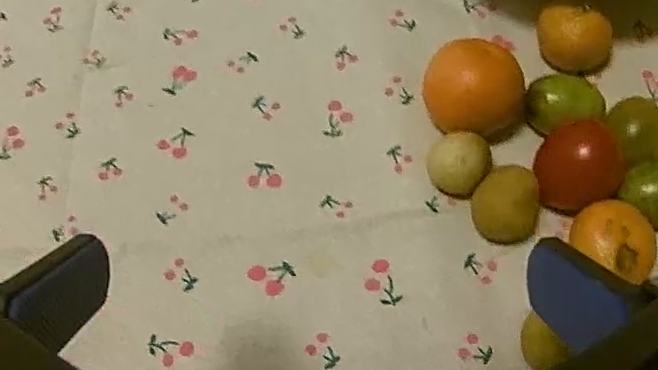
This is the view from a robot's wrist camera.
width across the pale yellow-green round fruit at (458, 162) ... 2 cm
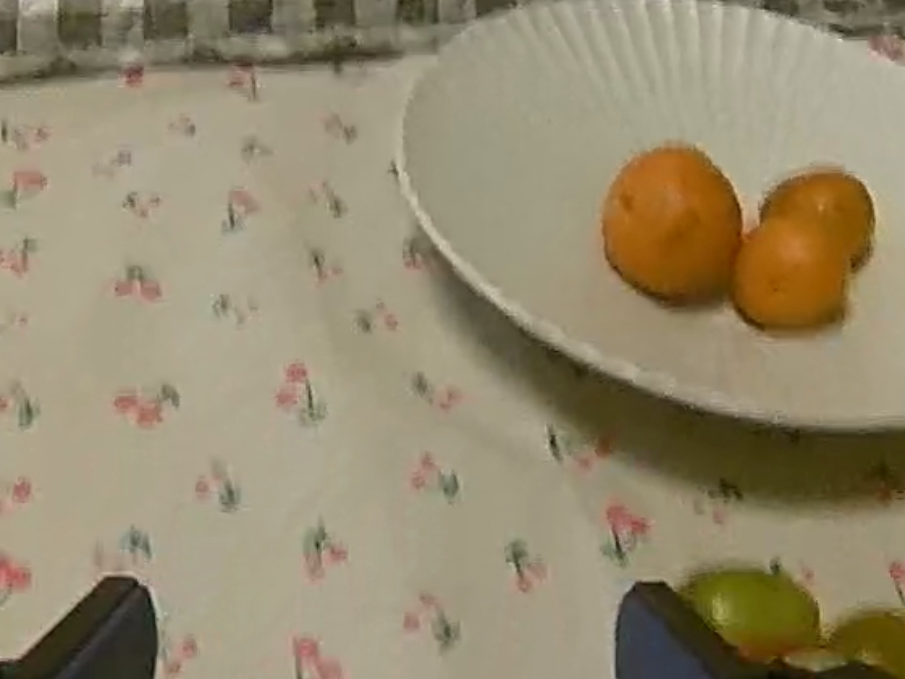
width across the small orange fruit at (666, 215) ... 4 cm
